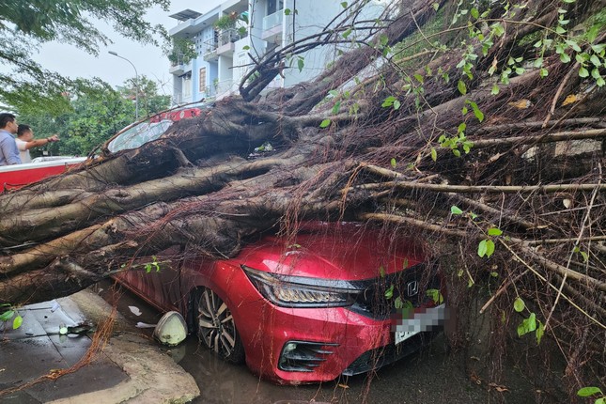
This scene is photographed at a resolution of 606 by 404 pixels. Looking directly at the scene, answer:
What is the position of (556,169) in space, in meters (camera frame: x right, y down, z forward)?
(1.75, -0.22, 2.71)

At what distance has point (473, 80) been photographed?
3.85m

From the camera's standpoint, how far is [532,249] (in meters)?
2.12

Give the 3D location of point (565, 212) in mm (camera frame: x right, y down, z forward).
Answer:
(1507, 62, 2256)

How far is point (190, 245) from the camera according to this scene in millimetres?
3334

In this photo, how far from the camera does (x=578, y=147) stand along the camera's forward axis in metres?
2.61

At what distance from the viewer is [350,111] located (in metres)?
3.92

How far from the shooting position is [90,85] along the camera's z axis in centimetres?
934

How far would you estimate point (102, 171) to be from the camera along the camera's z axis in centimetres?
416

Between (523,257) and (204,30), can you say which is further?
(204,30)

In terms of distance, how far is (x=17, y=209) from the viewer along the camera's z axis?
3553mm

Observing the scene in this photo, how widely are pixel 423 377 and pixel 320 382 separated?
934mm

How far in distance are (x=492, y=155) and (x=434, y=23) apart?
253 centimetres

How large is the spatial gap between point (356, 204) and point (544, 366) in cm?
159

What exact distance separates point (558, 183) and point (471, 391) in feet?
5.64

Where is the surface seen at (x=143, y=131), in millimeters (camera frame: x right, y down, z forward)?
(-2068, -918, 5078)

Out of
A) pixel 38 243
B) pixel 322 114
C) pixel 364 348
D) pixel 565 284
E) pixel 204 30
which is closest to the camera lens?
pixel 565 284

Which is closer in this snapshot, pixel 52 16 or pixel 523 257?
pixel 523 257

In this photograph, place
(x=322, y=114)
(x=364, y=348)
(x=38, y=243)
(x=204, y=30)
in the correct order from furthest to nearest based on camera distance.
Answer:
(x=204, y=30)
(x=322, y=114)
(x=38, y=243)
(x=364, y=348)

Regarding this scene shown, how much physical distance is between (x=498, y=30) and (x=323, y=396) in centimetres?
279

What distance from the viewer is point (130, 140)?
16.6ft

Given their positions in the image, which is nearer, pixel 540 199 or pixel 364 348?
pixel 540 199

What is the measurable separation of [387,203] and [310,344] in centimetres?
117
